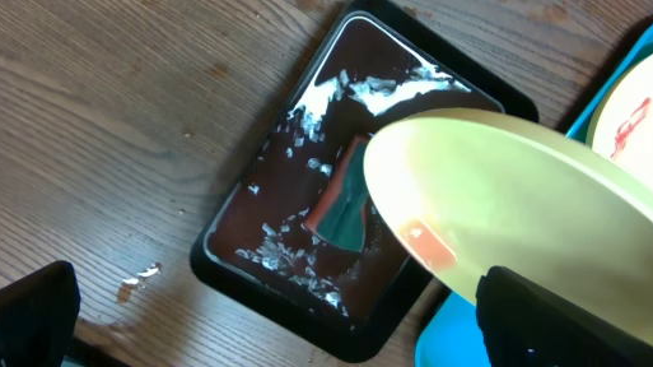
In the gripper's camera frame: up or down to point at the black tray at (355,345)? Down
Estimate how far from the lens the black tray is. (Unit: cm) 38.2 centimeters
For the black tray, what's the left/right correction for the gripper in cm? 7.2 centimeters to the right
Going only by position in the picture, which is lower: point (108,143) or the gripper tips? The gripper tips
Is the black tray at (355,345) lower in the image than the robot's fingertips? Yes
